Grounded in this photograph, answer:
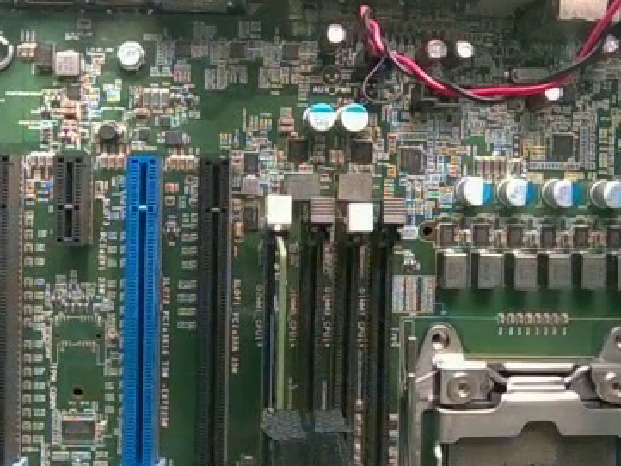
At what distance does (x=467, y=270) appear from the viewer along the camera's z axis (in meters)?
0.20

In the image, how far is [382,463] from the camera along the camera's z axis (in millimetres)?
211

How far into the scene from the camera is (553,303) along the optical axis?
0.21 m

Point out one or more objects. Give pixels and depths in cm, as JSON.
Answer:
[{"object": "green motherboard", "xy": [411, 188], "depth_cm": 20.7}]

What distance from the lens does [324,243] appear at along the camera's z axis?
19.1 cm

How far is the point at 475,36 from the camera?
0.20m

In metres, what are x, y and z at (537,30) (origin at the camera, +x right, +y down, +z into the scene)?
(0.065, -0.059, 0.194)

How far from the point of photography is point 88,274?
20.1 centimetres

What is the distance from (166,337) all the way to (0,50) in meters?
0.10

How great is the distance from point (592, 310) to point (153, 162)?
0.14 m

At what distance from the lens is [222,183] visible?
0.19 meters

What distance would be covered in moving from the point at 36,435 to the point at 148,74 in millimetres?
113

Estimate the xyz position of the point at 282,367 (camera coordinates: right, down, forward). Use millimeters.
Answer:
(-8, 39, 205)

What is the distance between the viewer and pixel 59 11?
193 millimetres
